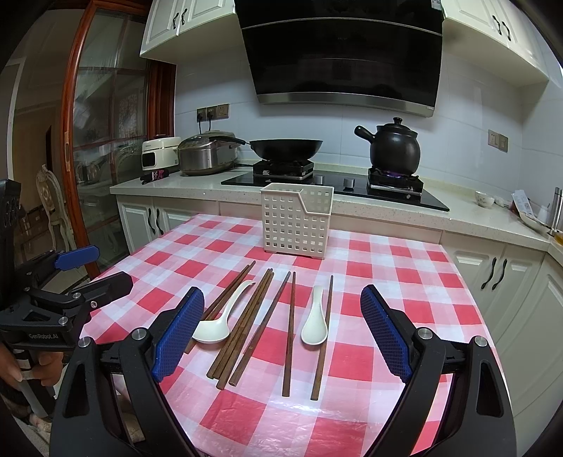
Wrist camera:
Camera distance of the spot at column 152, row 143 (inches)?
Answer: 39.8in
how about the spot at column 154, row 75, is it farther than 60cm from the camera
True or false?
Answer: true
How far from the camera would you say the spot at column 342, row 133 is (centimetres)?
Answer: 102.5cm
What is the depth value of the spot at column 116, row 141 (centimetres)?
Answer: 101.2cm
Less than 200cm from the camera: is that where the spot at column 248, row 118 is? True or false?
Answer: true
